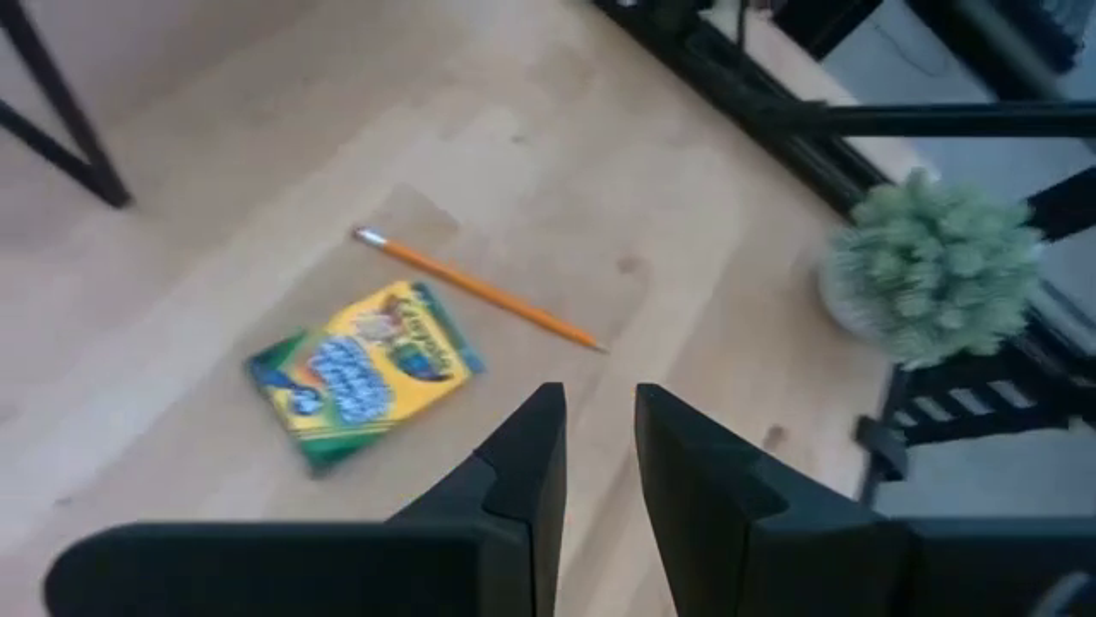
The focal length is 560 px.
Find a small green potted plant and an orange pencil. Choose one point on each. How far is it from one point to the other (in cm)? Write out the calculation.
Small green potted plant: pixel (930, 268), depth ≈ 39.0 cm
Orange pencil: pixel (473, 285), depth ≈ 37.4 cm
Difference in the image plane ≈ 32.2 cm
Depth difference = 39.0 - 37.4 = 1.6 cm
Straight-line distance = √(difference in the image plane² + depth difference²) = √(32.2² + 1.6²) = 32.2 cm
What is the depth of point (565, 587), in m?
0.33
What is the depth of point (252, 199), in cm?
34.3
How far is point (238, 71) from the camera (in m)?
0.37
